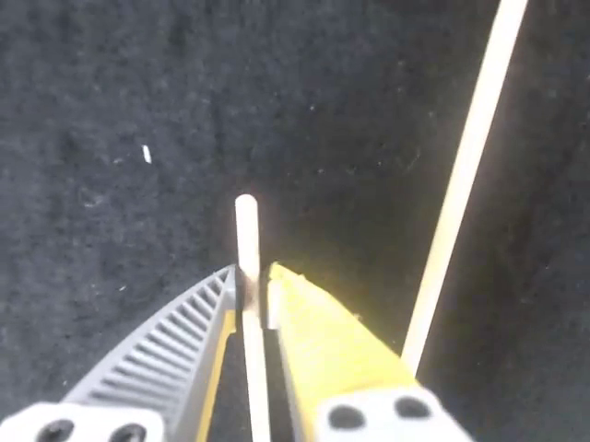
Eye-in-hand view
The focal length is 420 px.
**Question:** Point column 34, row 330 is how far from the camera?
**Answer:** 12.1 centimeters

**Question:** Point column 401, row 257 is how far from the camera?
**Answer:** 12.4 centimeters

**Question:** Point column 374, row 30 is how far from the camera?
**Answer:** 10.3 centimeters

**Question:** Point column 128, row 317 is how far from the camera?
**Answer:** 12.3 centimeters

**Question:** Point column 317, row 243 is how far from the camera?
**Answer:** 12.0 centimeters

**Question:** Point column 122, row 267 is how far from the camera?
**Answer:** 11.8 centimeters

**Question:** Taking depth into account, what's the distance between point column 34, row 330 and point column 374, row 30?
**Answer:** 12.4 centimeters

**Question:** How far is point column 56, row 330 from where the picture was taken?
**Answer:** 12.2 centimeters

